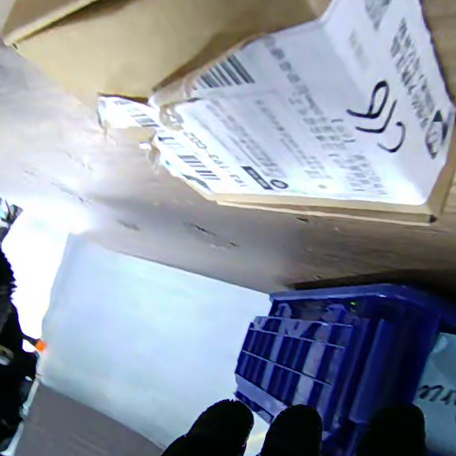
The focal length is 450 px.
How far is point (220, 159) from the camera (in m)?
0.160
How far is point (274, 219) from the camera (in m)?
0.314
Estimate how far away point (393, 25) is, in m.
0.102
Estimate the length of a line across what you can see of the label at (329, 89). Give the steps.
Actual size: about 7.3 cm
Edges: (195, 80), (449, 97)
Size in the image = sqrt((449 - 195)^2 + (97 - 80)^2) = 255 px
